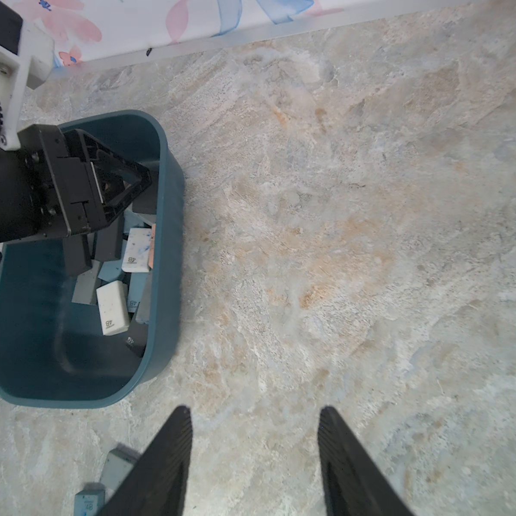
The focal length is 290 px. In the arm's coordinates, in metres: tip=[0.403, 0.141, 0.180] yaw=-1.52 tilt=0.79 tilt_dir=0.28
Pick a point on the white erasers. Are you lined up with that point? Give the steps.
White erasers: at (112, 308)
Spot straight below the gripper: (300, 381)
Error right in the image: about -0.174 m
Error up in the image: about 0.058 m
Image right, in the arm's axes = (cos(yaw), sin(yaw)) = (cos(-1.52), sin(-1.52)) = (0.051, -0.999)
Image up, in the arm's axes = (-sin(yaw), cos(yaw)) = (0.999, 0.051)
Move = error right * image right + error up * image up = -0.174 * (0.051, -0.999) + 0.058 * (0.999, 0.051) = (0.049, 0.177) m
New position = tip + move = (0.403, 0.141) + (0.049, 0.177) = (0.452, 0.318) m
Distance to move = sqrt(0.049^2 + 0.177^2) = 0.184 m
Lined up (within 0.02 m)? 0.184 >= 0.02, so no
